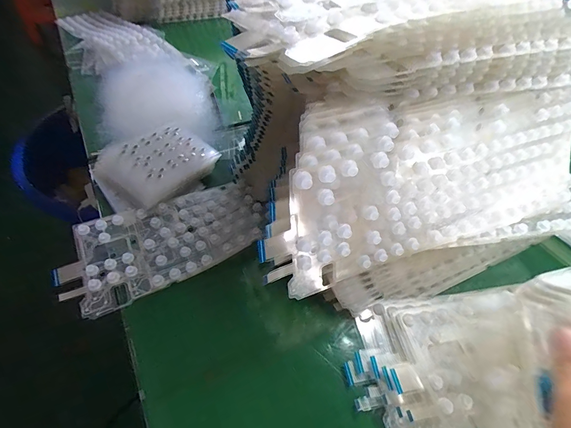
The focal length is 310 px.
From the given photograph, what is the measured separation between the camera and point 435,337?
0.999 ft

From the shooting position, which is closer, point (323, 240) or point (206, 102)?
point (323, 240)

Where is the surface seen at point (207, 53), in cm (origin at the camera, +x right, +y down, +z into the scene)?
(-23.0, -47.6, 92.6)

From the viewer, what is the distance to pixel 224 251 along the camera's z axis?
36.9 cm

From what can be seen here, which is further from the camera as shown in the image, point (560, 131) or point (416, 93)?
point (560, 131)

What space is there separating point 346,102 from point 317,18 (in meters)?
0.063

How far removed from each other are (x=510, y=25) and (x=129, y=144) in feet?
1.538

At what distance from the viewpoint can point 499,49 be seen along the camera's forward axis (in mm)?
278

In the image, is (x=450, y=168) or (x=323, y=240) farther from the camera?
(x=450, y=168)

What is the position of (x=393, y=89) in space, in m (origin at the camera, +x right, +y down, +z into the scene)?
(0.086, -0.099, 0.249)

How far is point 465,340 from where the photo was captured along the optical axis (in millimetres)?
305

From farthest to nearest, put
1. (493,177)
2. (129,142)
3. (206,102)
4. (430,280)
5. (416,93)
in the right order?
1. (206,102)
2. (129,142)
3. (430,280)
4. (493,177)
5. (416,93)

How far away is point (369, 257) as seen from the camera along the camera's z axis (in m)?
0.291

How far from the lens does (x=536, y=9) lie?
0.934ft

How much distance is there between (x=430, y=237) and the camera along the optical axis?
31.3cm

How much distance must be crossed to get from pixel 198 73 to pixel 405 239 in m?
0.563

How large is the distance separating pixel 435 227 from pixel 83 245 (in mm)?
389

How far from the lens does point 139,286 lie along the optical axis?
1.120 ft

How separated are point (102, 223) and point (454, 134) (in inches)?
15.43

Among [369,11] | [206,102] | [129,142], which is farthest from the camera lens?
[206,102]

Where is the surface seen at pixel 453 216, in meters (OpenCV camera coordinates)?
(0.166, 0.002, 0.311)

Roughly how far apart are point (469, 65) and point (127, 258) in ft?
1.293

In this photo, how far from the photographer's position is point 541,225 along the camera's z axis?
347mm
